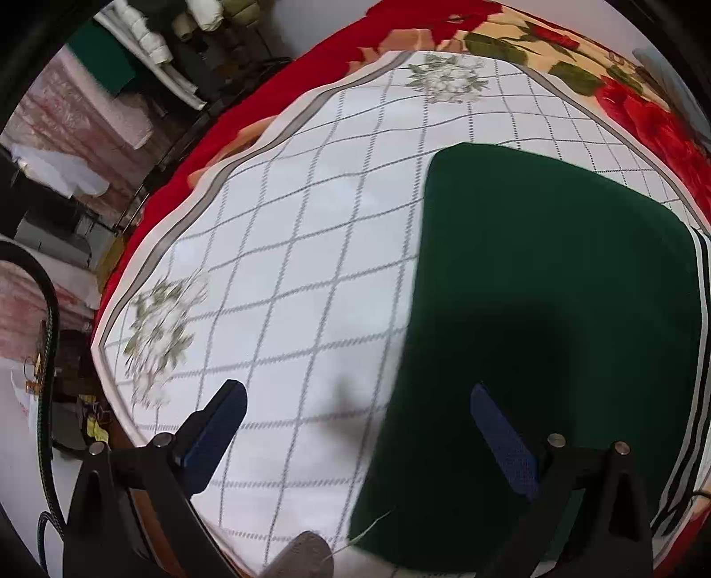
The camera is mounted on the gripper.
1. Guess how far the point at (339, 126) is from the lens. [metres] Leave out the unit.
0.298
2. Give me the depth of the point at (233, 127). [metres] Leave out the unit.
0.332
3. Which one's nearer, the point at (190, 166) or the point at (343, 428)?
point at (343, 428)
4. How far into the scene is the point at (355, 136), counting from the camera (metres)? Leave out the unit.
0.287
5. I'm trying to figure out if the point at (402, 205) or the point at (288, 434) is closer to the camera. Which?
point at (288, 434)
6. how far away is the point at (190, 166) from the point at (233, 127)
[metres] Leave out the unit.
0.091
